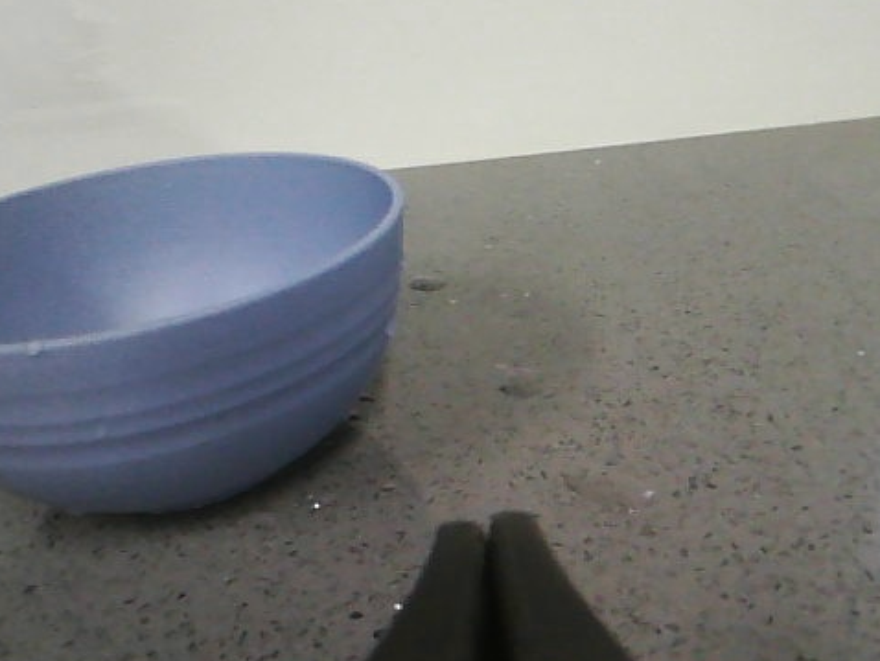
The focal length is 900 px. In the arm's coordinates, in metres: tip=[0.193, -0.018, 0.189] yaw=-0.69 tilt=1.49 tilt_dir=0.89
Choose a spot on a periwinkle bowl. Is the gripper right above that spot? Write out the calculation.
Periwinkle bowl: pixel (135, 339)
Spot straight below the gripper: below the image
Error right in the image ≈ -0.073 m
Error up in the image ≈ 0.079 m
Image right, in the arm's axes = (cos(yaw), sin(yaw)) = (cos(-0.69), sin(-0.69)) = (0.771, -0.637)
Image up, in the arm's axes = (-sin(yaw), cos(yaw)) = (0.637, 0.771)
Move = error right · image right + error up · image up = -0.073 · (0.771, -0.637) + 0.079 · (0.637, 0.771) = (-0.006, 0.107) m
Target = tip + move = (0.193, -0.018) + (-0.006, 0.107) = (0.187, 0.089) m
Length of the move = √((-0.006)² + 0.107²) = 0.107 m
Lined up (within 0.02 m)? 0.107 ≥ 0.02, so no
